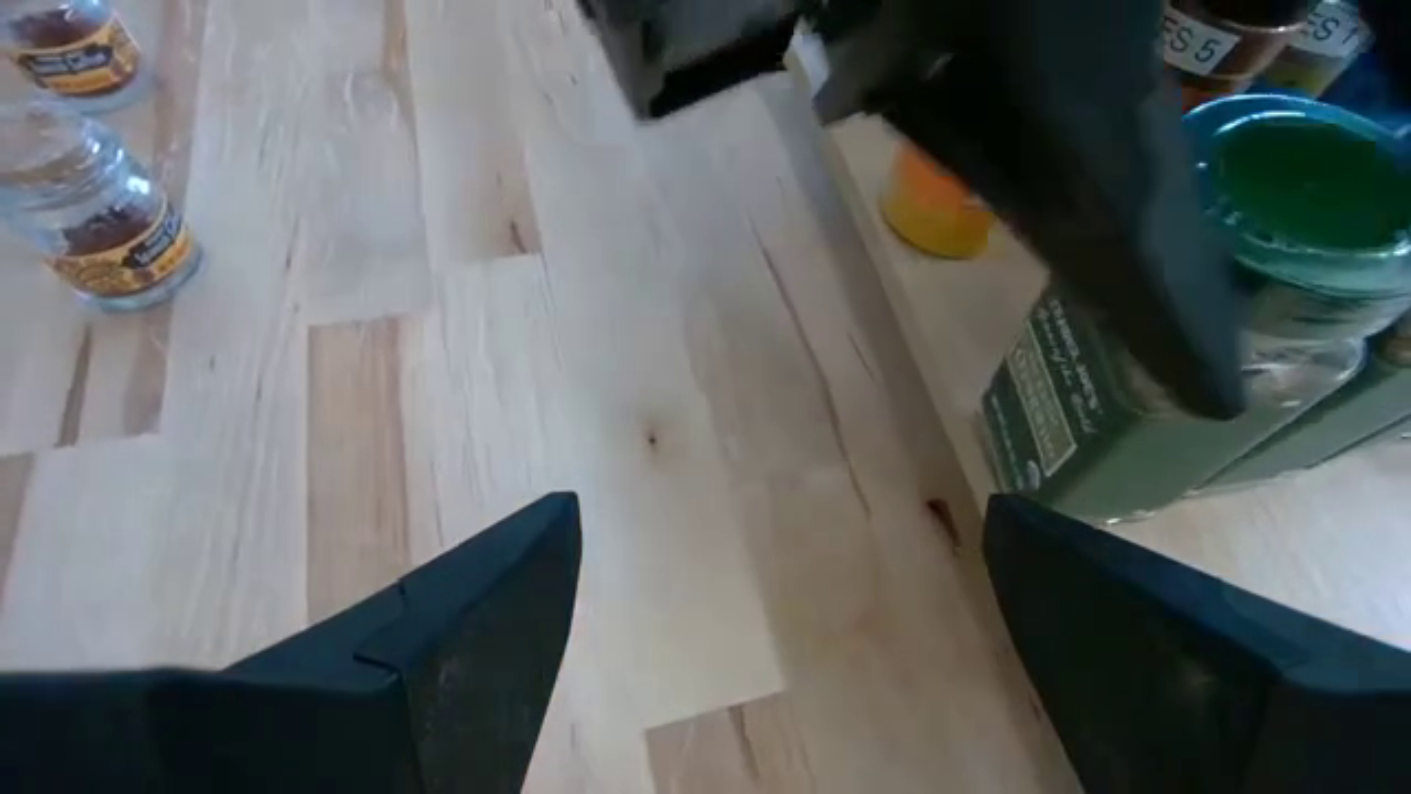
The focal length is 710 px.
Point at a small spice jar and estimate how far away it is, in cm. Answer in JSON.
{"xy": [84, 206], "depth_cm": 21.9}
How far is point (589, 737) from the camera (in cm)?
19.7
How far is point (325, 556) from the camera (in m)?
0.214
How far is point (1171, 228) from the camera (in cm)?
9.2
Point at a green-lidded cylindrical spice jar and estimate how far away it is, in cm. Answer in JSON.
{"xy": [1099, 448], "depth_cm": 15.9}
